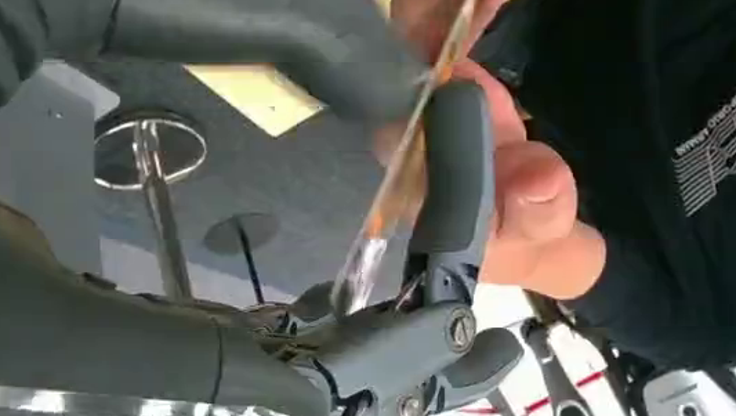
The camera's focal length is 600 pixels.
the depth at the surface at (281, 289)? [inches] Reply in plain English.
The surface at (281, 289) is at a depth of 111.2 inches.
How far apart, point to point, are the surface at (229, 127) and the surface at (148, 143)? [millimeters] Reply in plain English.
The distance separating the surface at (229, 127) and the surface at (148, 143) is roughly 232 millimeters.
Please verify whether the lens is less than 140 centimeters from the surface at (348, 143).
nope
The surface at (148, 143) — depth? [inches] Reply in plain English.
The distance between the lens and the surface at (148, 143) is 62.9 inches.
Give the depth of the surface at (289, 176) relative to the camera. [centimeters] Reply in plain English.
The surface at (289, 176) is at a depth of 204.6 centimeters.
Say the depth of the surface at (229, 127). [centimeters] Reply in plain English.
The depth of the surface at (229, 127) is 172.6 centimeters.
